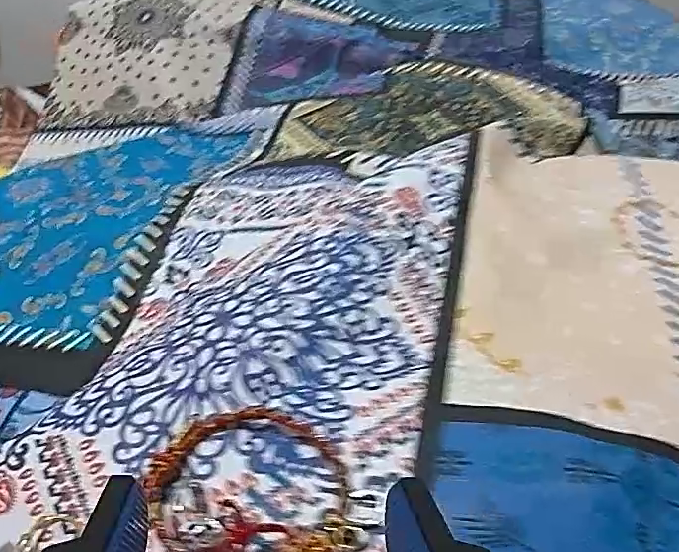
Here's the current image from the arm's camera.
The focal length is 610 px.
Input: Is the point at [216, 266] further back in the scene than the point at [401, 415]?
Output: Yes
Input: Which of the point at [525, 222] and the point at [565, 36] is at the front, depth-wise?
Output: point at [525, 222]
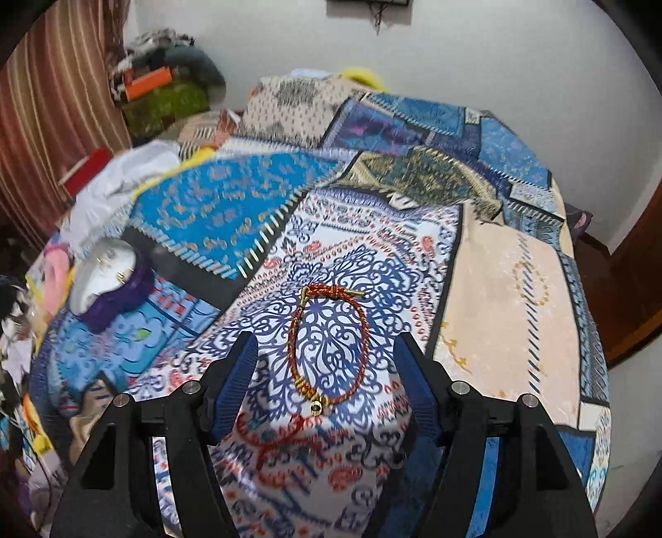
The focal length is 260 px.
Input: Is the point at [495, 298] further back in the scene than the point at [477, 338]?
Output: Yes
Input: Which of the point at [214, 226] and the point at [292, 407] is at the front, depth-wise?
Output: point at [292, 407]
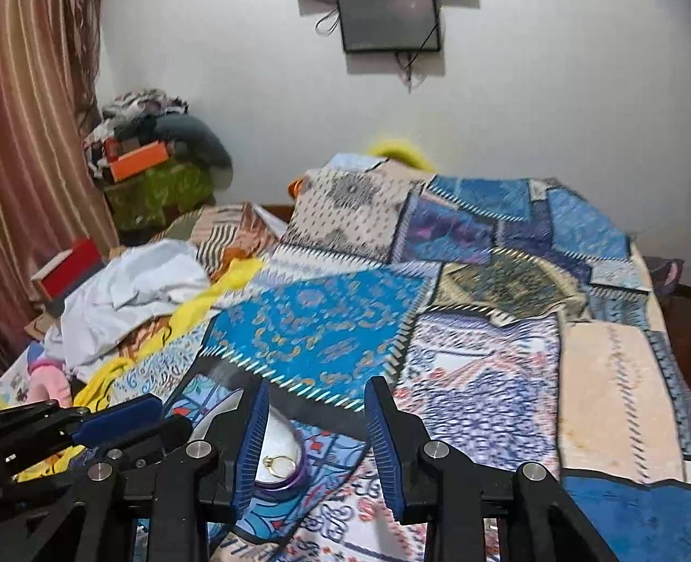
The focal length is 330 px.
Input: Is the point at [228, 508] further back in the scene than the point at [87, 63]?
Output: No
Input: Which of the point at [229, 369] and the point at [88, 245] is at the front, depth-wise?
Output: point at [229, 369]
